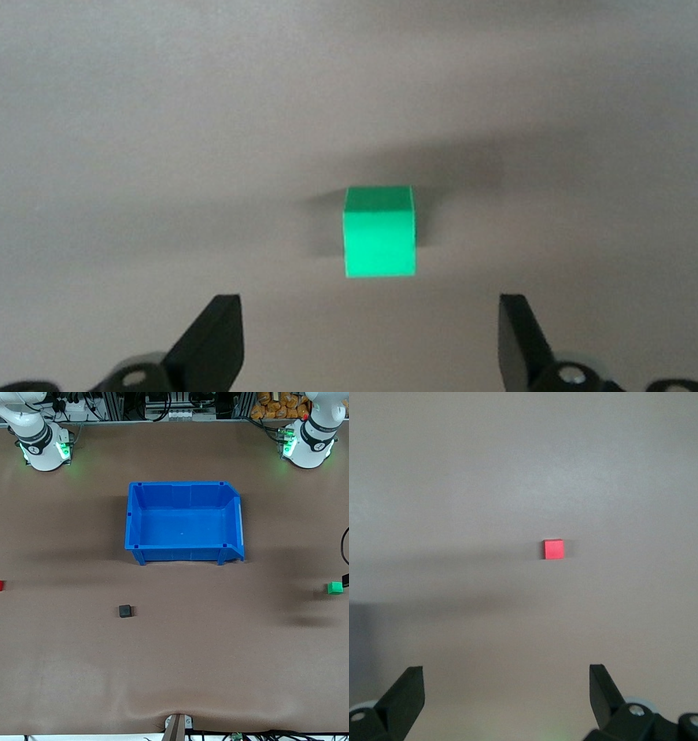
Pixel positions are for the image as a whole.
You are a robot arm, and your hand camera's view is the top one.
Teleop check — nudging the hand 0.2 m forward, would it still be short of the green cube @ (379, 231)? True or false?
False.
